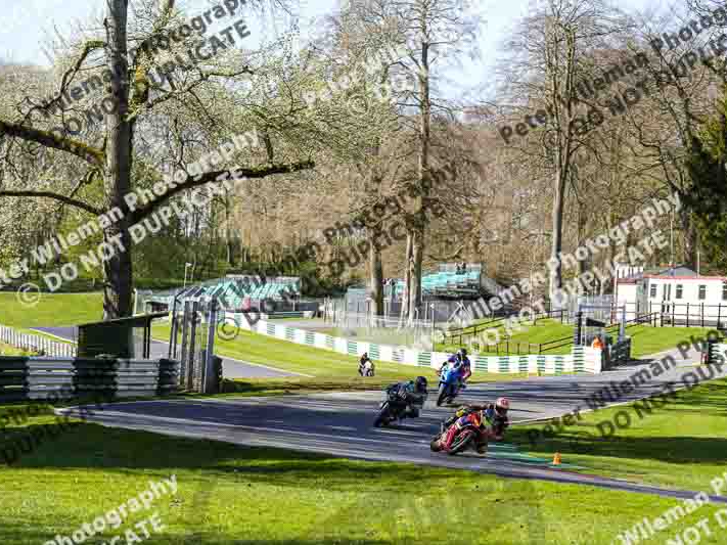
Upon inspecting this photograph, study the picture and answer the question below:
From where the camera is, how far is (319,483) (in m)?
12.8

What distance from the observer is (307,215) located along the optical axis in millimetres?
47911

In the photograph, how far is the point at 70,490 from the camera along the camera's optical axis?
11.0 metres

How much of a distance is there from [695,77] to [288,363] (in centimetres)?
3044

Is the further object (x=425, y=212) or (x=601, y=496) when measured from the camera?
(x=425, y=212)

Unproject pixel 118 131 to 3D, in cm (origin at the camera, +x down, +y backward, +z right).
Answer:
(-369, -2418, -641)

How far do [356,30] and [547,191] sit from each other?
54.7 ft

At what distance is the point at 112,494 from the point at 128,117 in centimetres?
1448

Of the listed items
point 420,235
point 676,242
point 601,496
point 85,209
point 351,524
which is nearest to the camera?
point 351,524

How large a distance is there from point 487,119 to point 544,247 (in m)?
14.5

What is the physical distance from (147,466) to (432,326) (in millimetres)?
36022

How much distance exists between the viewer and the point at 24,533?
8.52 m

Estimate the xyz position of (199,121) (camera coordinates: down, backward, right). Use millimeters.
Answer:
(-3971, -24288, -4293)

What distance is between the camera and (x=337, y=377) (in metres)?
34.2

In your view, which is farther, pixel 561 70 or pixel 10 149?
pixel 561 70

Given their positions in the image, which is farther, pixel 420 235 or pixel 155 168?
pixel 420 235

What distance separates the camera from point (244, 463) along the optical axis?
14206mm

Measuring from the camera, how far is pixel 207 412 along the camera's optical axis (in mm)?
20537

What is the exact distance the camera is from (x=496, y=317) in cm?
6099

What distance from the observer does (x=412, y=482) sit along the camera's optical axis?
13.1 metres

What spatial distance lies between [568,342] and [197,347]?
2781cm

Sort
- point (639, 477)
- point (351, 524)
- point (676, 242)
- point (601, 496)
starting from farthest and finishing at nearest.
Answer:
point (676, 242), point (639, 477), point (601, 496), point (351, 524)

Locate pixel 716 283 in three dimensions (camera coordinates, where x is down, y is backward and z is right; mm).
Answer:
(633, -51998, 19838)
